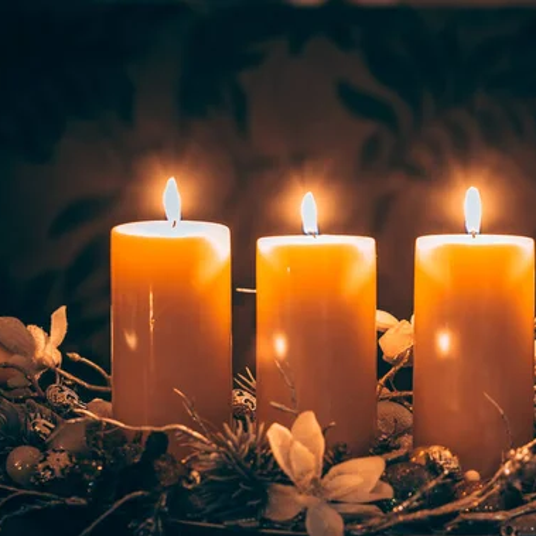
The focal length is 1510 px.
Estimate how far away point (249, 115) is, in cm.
91.0
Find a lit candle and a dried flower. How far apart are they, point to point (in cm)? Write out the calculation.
Lit candle: pixel (473, 342), depth ≈ 75.5 cm
Dried flower: pixel (321, 488), depth ≈ 69.1 cm
Offset in the image plane ≈ 9.7 cm
Depth offset = 75.5 - 69.1 = 6.4 cm
Total distance = √(offset in the image plane² + depth offset²) = √(9.7² + 6.4²) = 11.6 cm
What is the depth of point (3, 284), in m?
0.922
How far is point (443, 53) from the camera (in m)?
0.912
